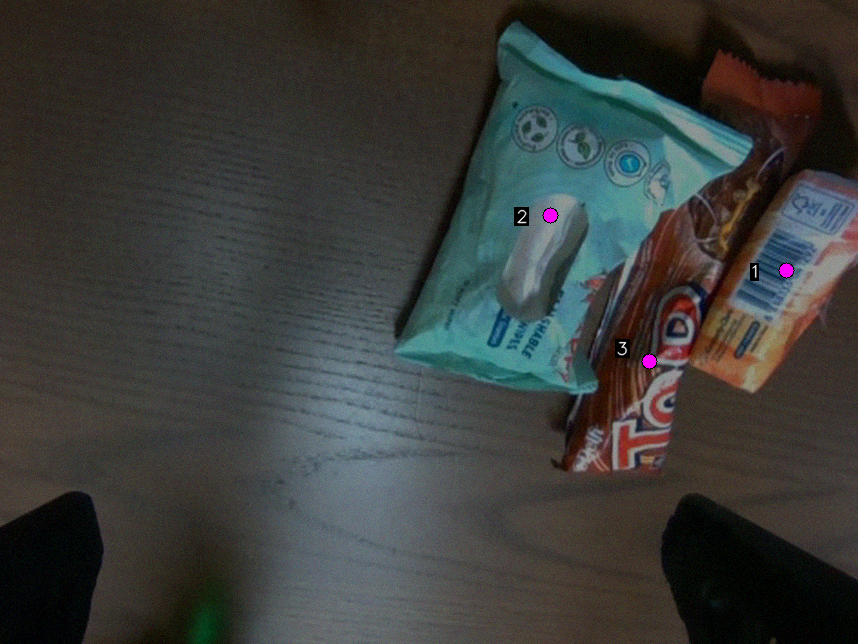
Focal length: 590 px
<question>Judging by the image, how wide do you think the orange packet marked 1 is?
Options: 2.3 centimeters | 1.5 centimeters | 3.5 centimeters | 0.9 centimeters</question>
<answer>3.5 centimeters</answer>
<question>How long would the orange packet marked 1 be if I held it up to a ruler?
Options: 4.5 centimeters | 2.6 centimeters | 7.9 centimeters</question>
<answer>7.9 centimeters</answer>
